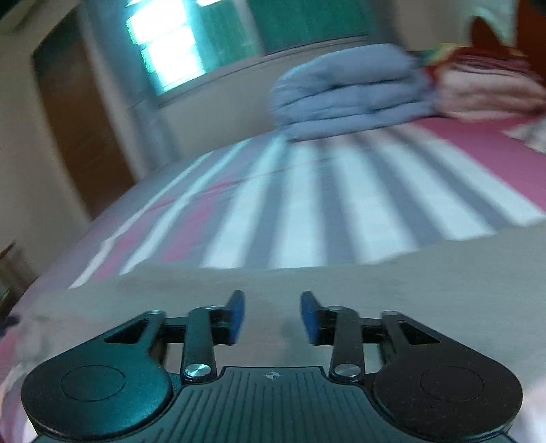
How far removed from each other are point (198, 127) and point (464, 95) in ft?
5.05

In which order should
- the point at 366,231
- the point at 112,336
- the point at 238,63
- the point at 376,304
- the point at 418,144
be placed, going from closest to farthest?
1. the point at 112,336
2. the point at 376,304
3. the point at 366,231
4. the point at 418,144
5. the point at 238,63

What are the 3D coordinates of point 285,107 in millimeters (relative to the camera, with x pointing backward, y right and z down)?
(-721, 31, -394)

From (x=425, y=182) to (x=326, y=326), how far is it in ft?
0.97

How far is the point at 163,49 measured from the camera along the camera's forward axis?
1364 mm

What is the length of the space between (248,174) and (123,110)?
1.65 metres

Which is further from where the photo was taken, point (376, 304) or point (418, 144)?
point (418, 144)

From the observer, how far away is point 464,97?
532 millimetres

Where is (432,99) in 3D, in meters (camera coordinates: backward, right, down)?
(-0.612, 0.497, -0.430)

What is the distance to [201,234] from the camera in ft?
1.21

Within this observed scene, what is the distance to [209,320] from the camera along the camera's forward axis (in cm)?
8.5

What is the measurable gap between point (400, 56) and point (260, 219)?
67.4cm

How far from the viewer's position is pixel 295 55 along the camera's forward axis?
129.7 cm

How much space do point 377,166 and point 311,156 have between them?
0.18 m

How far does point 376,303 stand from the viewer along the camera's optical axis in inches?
5.93

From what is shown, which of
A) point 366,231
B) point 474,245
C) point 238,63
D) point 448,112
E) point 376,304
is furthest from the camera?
point 238,63

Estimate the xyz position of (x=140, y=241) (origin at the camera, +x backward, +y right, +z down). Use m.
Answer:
(-0.437, -0.255, 0.012)

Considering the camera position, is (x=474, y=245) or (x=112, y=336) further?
(x=474, y=245)

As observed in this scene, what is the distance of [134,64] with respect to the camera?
1.25 metres

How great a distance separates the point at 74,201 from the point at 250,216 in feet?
8.18

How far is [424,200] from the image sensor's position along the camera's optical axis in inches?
10.41

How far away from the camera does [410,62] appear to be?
0.56 meters

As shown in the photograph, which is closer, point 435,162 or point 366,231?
point 366,231
